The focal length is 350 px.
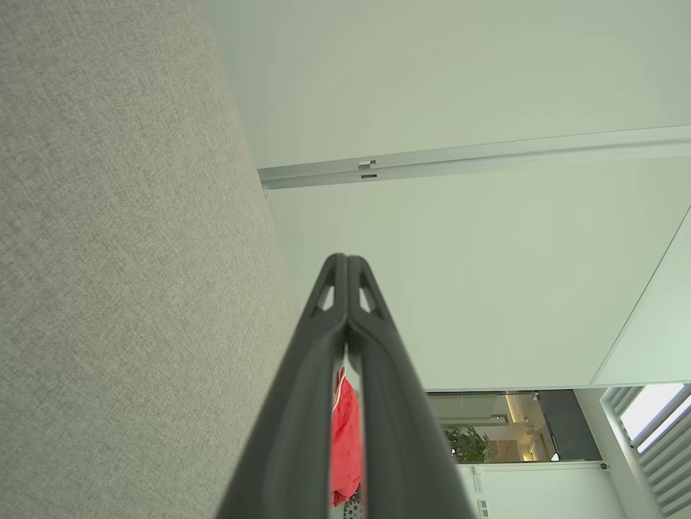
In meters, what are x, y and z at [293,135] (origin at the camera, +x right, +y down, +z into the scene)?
(-0.104, -0.250, 0.691)

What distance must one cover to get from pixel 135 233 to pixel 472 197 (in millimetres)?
712

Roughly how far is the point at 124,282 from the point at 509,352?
1.169m

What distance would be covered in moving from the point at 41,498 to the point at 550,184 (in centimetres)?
84.6

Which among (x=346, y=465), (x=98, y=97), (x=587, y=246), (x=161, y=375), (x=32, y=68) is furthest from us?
(x=587, y=246)

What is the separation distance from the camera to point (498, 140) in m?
0.676

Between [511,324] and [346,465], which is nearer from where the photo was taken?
[346,465]

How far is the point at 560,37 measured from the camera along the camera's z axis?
1.811 ft

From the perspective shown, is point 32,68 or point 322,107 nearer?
point 32,68

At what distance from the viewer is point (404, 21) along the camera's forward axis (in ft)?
1.828

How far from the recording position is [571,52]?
562 millimetres

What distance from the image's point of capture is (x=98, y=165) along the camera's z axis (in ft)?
0.535

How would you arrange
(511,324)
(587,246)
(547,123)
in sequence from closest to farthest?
1. (547,123)
2. (587,246)
3. (511,324)

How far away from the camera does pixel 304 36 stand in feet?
1.889

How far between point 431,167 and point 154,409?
661 millimetres

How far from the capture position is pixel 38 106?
0.133m

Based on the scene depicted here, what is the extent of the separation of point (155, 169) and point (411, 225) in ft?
2.246

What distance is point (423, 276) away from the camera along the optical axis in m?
0.938

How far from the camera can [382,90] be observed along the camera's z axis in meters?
0.630

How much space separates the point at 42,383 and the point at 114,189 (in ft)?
0.309

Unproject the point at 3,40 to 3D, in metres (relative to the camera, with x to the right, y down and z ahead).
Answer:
(-0.130, -0.083, 0.119)

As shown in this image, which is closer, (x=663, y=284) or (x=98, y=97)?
(x=98, y=97)

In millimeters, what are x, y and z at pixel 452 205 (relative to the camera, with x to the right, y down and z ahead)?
(237, -121, 786)
